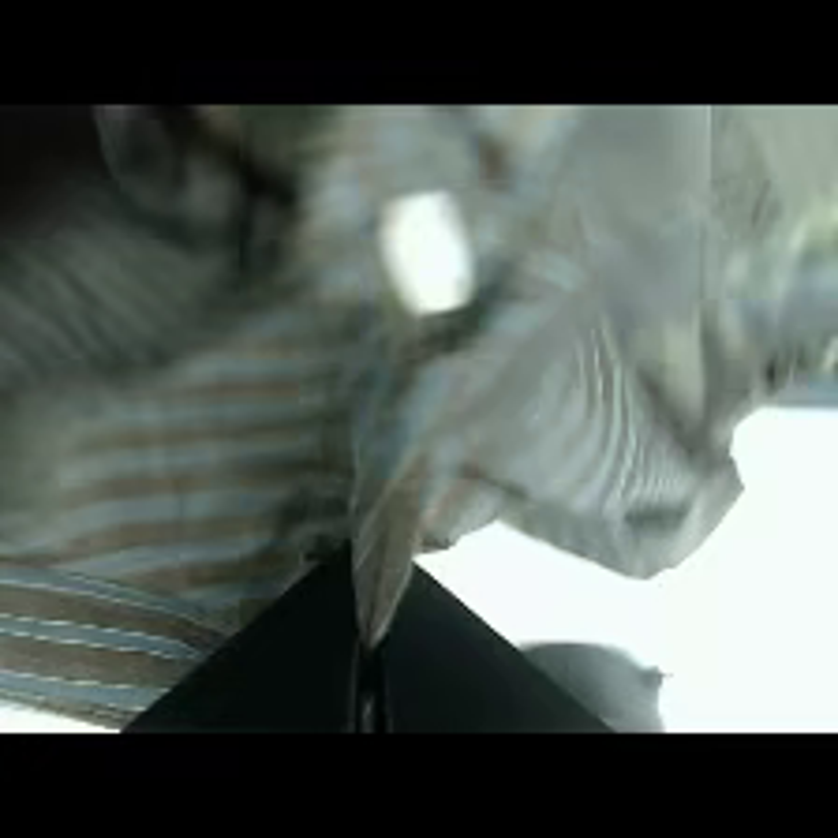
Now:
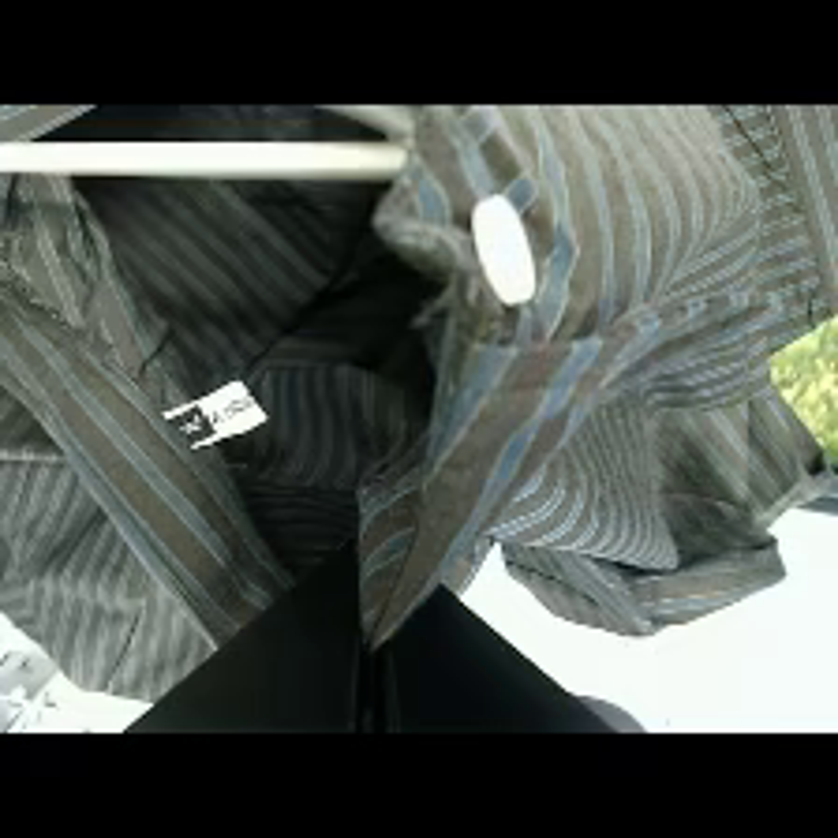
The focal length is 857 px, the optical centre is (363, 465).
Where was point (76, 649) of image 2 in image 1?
[25, 675]
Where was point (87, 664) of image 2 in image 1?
[40, 689]
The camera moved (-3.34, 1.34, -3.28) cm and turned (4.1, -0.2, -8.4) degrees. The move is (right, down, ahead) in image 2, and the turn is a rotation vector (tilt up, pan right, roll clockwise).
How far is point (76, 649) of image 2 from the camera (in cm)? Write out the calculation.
Same point in image 1: (25, 675)
Lens distortion: small
With the camera's turn undone = (25, 675) rotated by (-4.1, 0.2, 8.4) degrees = (-10, 688)
Disparity in x = -10 − 76 = -86 px
Pixels from centre = -10 − 363 = -373 px
Depth = (focal length × move right − pixels from centre × move ahead) ÷ disparity = (857 × (-3.34) − (-373) × (-3.28)) ÷ (-86) = (-2862.38 − 1223.44) ÷ (-86) = -4085.82 ÷ (-86) = 47.5 cm
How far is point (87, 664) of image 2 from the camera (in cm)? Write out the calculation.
Same point in image 1: (40, 689)
Lens distortion: small
With the camera's turn undone = (40, 689) rotated by (-4.1, 0.2, 8.4) degrees = (3, 704)
Disparity in x = 3 − 87 = -84 px
Pixels from centre = 3 − 363 = -360 px
Depth = (focal length × move right − pixels from centre × move ahead) ÷ disparity = (857 × (-3.34) − (-360) × (-3.28)) ÷ (-84) = (-2862.38 − 1180.8) ÷ (-84) = -4043.18 ÷ (-84) = 48.1 cm
